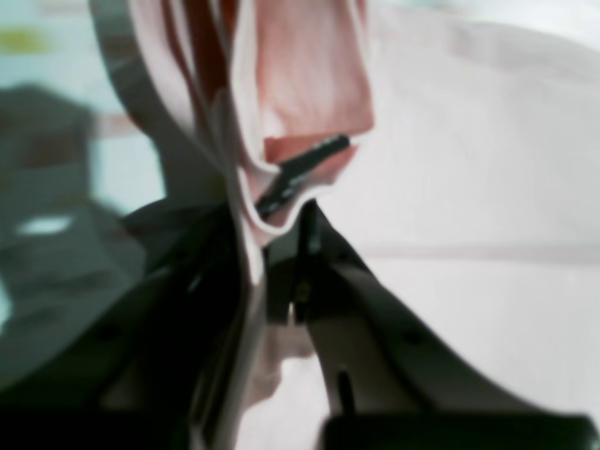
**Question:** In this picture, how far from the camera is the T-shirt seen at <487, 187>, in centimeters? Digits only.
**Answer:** 15.0

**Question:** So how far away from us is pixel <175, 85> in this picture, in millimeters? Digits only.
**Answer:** 103

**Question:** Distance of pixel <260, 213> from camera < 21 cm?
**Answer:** yep

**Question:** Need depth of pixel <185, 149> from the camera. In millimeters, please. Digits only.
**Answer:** 114

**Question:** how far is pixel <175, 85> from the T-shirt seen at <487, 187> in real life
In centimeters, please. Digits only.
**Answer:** 12.9

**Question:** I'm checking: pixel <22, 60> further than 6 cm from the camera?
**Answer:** yep

